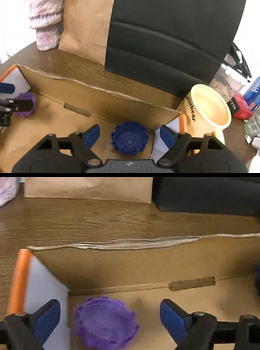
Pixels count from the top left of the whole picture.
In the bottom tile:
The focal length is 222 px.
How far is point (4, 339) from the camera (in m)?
0.09
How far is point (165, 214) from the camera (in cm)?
32.3
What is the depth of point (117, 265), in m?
0.20
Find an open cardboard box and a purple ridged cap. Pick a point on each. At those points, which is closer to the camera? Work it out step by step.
Open cardboard box: at (141, 258), depth ≈ 19.5 cm
Purple ridged cap: at (106, 327), depth ≈ 17.1 cm
Compare the depths: 17.1 < 19.5
Closer to the camera: purple ridged cap
